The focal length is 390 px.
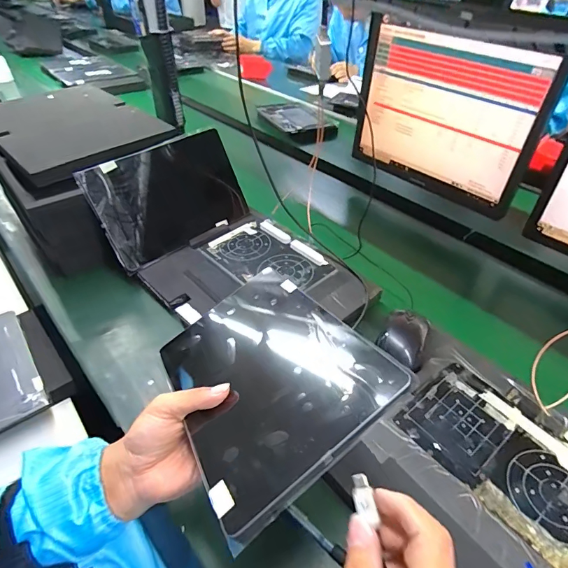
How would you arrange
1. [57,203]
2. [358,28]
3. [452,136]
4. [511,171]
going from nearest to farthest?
[57,203] → [511,171] → [452,136] → [358,28]

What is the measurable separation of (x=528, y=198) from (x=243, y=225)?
21.67 inches

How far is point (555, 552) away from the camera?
0.351 meters

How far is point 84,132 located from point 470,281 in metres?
0.866

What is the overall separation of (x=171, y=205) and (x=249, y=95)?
0.493 m

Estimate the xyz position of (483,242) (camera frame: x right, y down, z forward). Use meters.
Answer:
(0.397, -0.083, 0.777)

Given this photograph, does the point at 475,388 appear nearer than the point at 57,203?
Yes

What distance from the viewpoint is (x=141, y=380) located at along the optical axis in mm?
517

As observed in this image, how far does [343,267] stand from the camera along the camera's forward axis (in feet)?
2.140

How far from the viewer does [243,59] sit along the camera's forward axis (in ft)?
5.217

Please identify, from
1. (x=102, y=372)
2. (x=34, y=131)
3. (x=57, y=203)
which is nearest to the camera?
(x=102, y=372)

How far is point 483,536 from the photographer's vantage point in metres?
0.361

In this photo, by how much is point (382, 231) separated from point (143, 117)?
1.892 ft

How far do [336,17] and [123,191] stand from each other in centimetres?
106.0

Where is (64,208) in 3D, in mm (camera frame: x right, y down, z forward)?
(-324, -111, 588)

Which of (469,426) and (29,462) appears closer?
(29,462)

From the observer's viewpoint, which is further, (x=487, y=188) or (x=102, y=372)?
(x=487, y=188)

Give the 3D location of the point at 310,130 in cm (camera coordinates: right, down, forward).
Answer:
(7.5, -43.5, 111.9)

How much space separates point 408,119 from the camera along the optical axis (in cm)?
78.2

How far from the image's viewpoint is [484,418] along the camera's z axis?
0.450 meters

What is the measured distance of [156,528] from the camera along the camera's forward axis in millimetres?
564

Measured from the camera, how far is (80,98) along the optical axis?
844 mm

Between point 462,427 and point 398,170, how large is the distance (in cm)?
57.4
